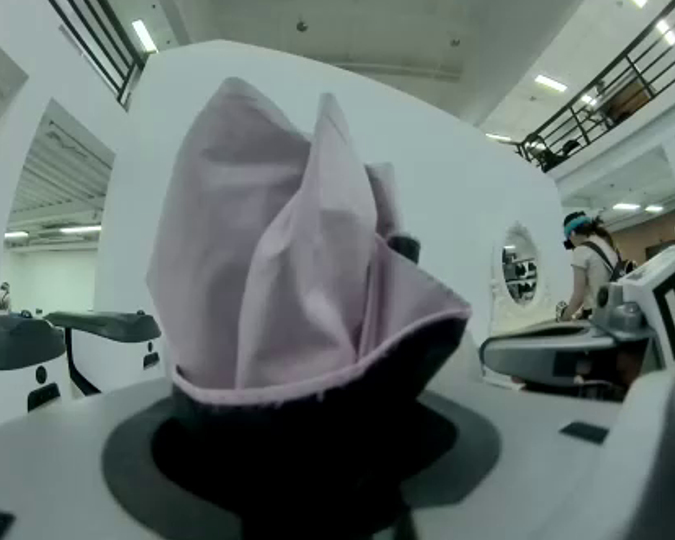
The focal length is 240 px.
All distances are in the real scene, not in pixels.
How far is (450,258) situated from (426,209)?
36.2cm

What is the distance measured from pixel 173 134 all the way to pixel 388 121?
1662 millimetres

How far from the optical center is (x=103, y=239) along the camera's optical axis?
1.284 meters

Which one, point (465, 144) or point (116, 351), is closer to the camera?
point (116, 351)

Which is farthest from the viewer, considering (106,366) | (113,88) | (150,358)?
(113,88)

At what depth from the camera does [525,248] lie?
170.8 centimetres

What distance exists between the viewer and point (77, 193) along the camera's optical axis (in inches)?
75.50

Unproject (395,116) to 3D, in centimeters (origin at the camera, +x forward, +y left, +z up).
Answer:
(168.9, -48.1, 116.3)

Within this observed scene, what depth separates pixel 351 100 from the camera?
1.658m

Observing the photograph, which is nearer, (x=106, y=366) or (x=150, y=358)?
(x=106, y=366)

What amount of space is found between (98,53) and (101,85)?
1.460 ft

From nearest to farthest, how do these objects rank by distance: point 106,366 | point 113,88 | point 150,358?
1. point 106,366
2. point 150,358
3. point 113,88

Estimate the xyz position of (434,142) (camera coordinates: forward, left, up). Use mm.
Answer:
(1703, -766, 945)

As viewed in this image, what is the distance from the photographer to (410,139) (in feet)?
5.486

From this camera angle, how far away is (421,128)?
1706 mm

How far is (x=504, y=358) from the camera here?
0.579ft

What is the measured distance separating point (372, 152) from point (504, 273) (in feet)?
4.140

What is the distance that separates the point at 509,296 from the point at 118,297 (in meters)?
2.662

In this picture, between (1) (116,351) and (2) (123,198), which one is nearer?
(1) (116,351)

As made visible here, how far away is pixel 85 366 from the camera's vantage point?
2.212 ft

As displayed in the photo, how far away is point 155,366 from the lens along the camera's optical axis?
1.009 meters

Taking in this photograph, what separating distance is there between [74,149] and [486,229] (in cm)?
352.5

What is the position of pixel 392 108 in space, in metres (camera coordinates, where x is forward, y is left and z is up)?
(1.699, -0.468, 1.248)
